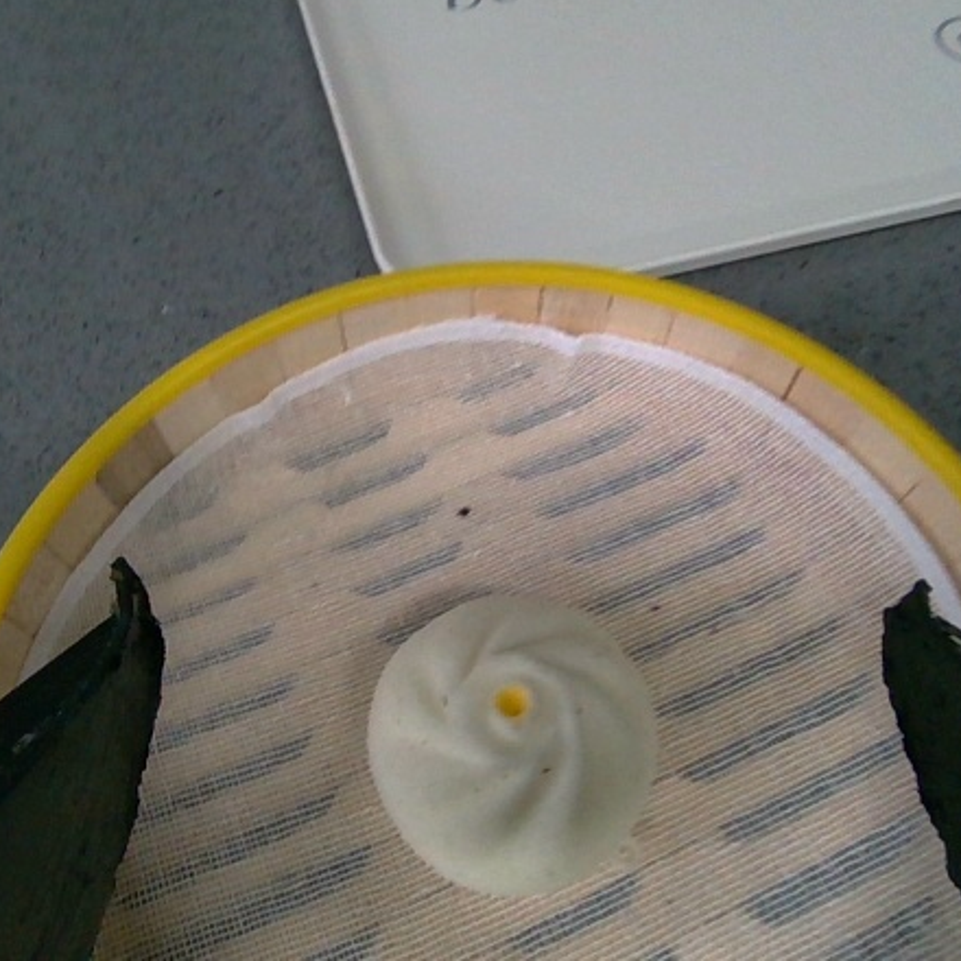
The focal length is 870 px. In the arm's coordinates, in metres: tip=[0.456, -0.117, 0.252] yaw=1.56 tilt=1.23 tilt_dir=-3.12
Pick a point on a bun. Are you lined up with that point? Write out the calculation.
Bun: pixel (512, 739)
Where the gripper would land, going straight down: (511, 821)
Error right in the picture ≈ 0.001 m
Error up in the picture ≈ 0.013 m
Picture right, in the arm's axes = (cos(yaw), sin(yaw)) = (cos(1.56), sin(1.56)) = (0.011, 1.000)
Picture up, in the arm's axes = (-sin(yaw), cos(yaw)) = (-1.000, 0.011)
Move = error right · picture right + error up · picture up = 0.001 · (0.011, 1.000) + 0.013 · (-1.000, 0.011) = (-0.013, 0.001) m
New position = tip + move = (0.456, -0.117) + (-0.013, 0.001) = (0.443, -0.116) m
Distance to move = √((-0.013)² + 0.001²) = 0.013 m
Lined up (within 0.02 m)? 0.013 < 0.02, so yes
